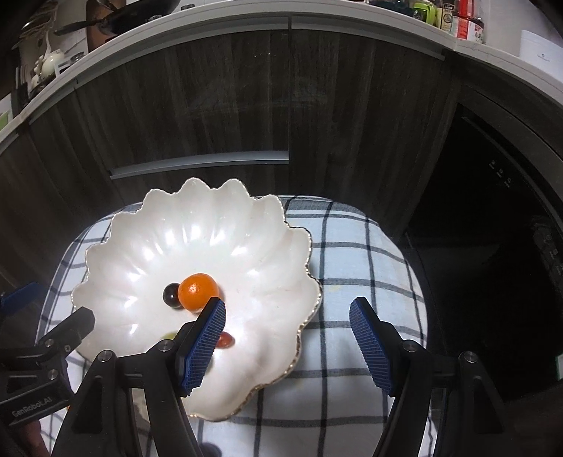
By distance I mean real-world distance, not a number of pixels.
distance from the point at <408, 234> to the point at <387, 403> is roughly 62.4 cm
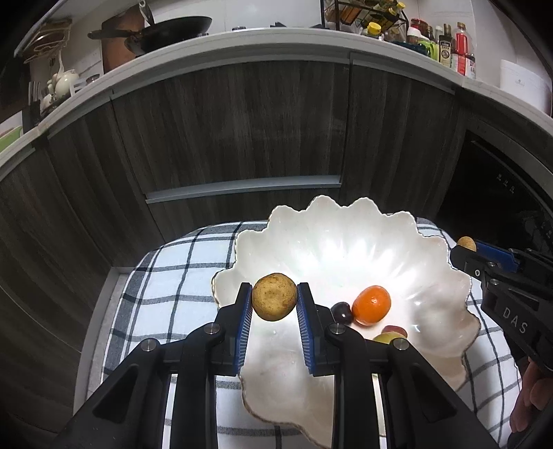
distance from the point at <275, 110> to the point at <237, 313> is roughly 46.0 cm
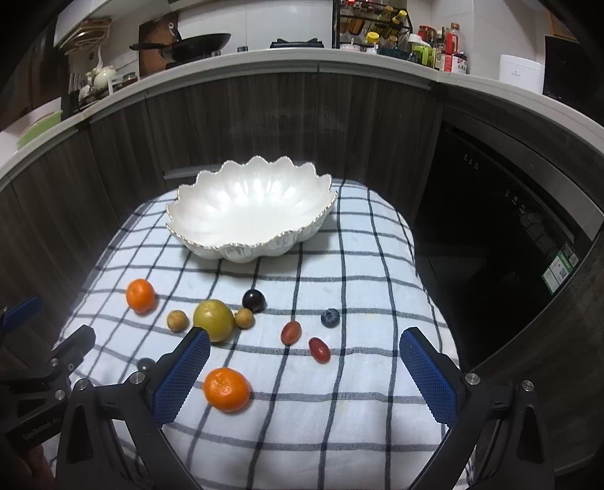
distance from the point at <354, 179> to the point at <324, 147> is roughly 16.1 cm
